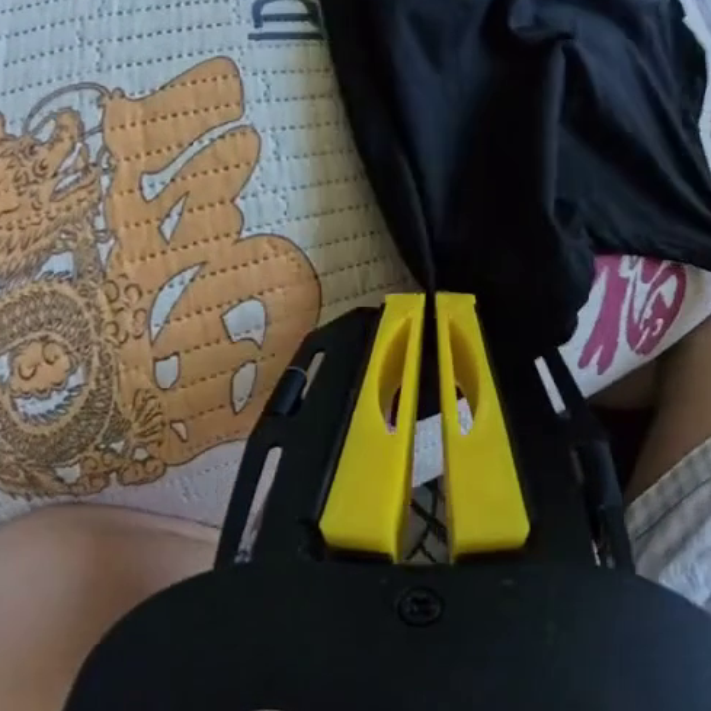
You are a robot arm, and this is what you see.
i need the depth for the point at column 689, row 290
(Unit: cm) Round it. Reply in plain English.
The distance from the camera to the point at column 689, row 290 is 40 centimeters.
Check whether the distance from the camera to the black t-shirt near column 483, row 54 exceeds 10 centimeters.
yes
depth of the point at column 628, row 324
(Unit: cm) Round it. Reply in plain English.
From the lens, the point at column 628, row 324 is about 36 centimeters away.
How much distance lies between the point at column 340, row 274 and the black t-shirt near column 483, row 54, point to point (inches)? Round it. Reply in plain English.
The distance from the point at column 340, row 274 to the black t-shirt near column 483, row 54 is 7 inches.
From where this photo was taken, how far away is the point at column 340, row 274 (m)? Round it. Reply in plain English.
Measured from the camera, the point at column 340, row 274 is 0.23 meters away.
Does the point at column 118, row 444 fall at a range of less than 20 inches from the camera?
yes
